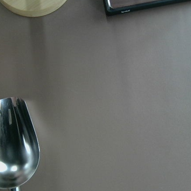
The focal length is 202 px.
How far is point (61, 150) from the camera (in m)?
0.360
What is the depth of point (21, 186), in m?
0.357
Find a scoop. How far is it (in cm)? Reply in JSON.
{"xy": [9, 148], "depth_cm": 33.4}
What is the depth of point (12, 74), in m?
0.362
